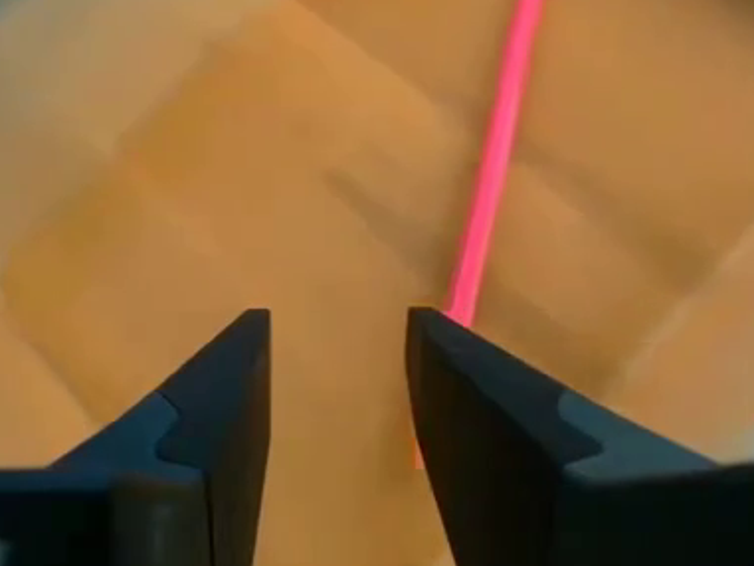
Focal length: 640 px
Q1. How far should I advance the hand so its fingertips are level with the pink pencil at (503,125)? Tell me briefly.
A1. The pink pencil at (503,125): 10.5 cm.

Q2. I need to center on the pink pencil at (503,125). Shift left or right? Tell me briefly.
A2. Right, no doubt.

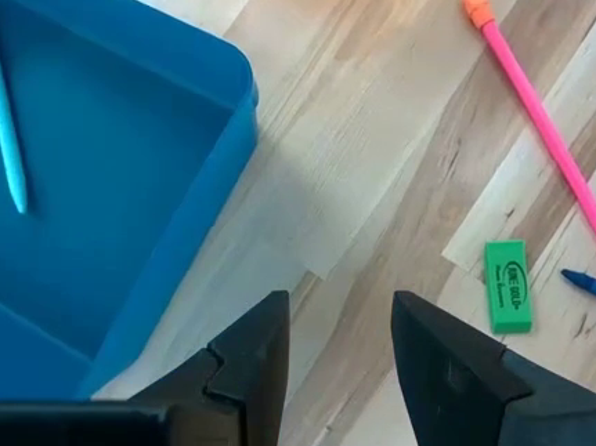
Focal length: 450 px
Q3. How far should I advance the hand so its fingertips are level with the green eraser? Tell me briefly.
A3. The green eraser: 11.6 cm.

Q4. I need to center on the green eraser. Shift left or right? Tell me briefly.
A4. Right, no doubt.

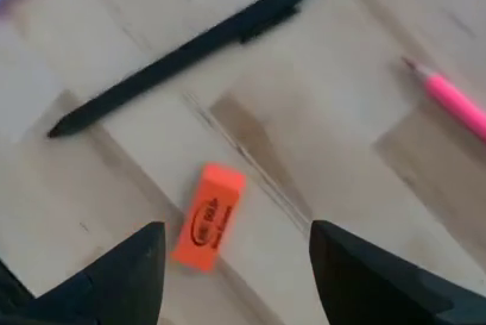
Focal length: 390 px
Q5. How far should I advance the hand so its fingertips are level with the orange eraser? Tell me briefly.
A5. The orange eraser: 6.6 cm.

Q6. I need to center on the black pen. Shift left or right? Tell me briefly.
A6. Left, no doubt.

